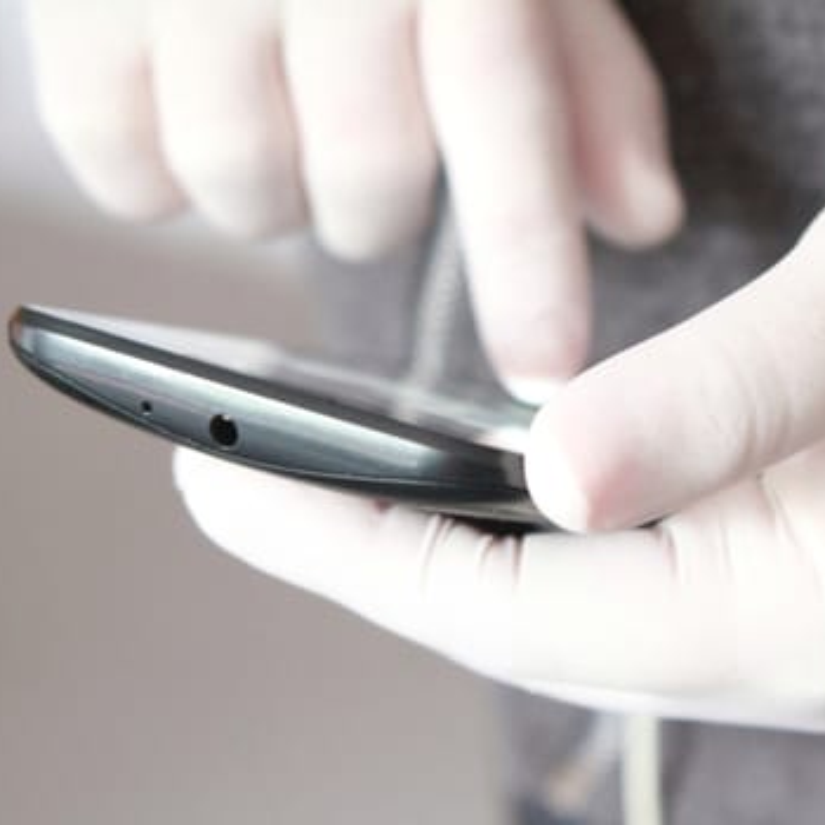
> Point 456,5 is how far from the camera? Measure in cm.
The distance between the lens and point 456,5 is 37.0 centimetres.
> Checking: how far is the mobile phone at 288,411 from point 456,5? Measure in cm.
The distance from the mobile phone at 288,411 to point 456,5 is 9.6 centimetres.
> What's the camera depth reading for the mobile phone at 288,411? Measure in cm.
The camera depth at the mobile phone at 288,411 is 30.0 centimetres.
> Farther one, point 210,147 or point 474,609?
Of point 210,147 and point 474,609, the more distant from the viewpoint is point 210,147.
